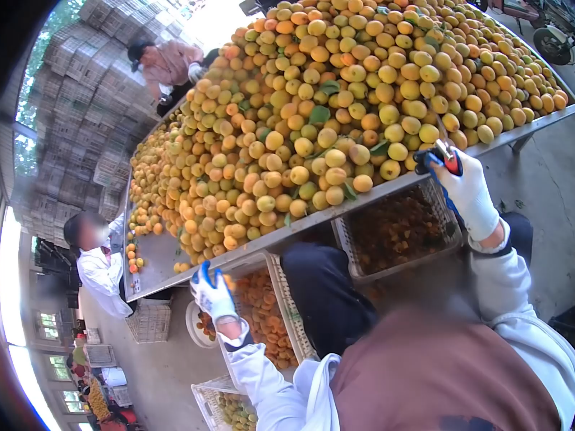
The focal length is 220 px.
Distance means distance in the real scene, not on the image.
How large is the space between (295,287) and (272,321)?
49.4 cm

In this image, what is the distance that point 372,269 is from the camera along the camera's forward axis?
2.423 feet

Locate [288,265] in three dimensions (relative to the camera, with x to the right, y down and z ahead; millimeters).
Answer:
(2, 103, 446)

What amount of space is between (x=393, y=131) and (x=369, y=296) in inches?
25.22

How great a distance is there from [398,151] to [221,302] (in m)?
0.50

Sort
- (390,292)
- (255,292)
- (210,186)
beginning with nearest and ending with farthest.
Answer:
(210,186), (390,292), (255,292)

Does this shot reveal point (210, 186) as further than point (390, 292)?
No

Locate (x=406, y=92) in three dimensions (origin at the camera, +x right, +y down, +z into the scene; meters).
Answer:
(0.248, -0.274, 0.374)

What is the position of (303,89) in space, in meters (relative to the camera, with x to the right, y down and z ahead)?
(0.032, -0.312, 0.484)

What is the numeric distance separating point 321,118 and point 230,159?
294 mm

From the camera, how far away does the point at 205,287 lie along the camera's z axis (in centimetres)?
45.5

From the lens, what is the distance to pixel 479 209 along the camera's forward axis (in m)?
0.21

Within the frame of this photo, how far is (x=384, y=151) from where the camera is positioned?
16.86 inches

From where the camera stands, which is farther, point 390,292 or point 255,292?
point 255,292

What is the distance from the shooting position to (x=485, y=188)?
205 mm

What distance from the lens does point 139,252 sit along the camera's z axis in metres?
1.00

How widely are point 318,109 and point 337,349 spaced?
0.56 m

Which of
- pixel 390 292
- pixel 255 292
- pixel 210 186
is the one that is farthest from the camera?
pixel 255 292

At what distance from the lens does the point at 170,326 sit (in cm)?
134.4

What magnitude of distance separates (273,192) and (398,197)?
1.655 ft

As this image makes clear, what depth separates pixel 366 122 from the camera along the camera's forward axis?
17.40 inches

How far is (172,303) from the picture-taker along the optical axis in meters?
1.33
